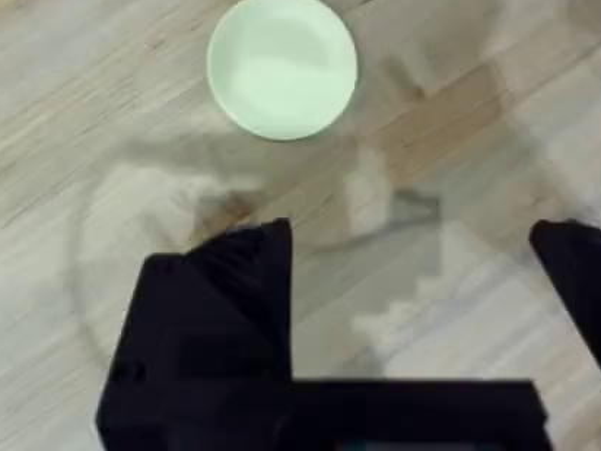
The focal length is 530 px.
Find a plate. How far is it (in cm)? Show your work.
Position in the image: (282, 64)
Edges: (206, 65), (358, 65)
Apparent span = 358 - 206 = 152 px
True span ≈ 11.6 cm
Distance = focal length * true span / apparent span = 530 * 11.6 / 152 = 40.4 cm
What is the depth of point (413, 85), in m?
0.426
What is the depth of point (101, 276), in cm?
39.7
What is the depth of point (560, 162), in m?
0.438
